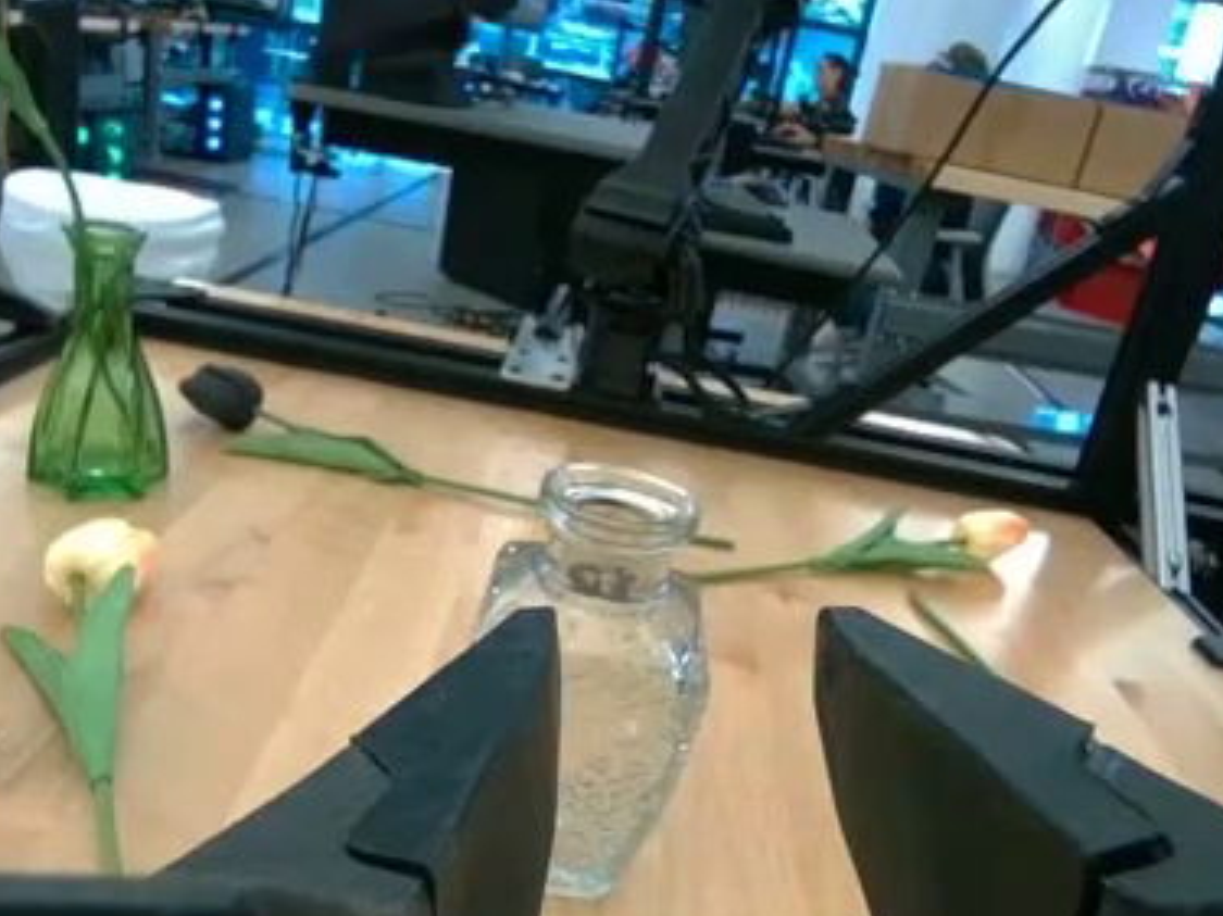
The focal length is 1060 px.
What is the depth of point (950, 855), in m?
0.075
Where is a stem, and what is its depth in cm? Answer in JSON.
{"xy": [102, 783], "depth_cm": 32.6}
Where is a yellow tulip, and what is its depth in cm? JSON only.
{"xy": [102, 546], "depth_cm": 41.4}
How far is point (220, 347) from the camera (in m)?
0.753
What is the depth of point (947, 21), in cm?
448.4
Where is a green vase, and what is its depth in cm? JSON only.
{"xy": [102, 448], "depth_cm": 50.6}
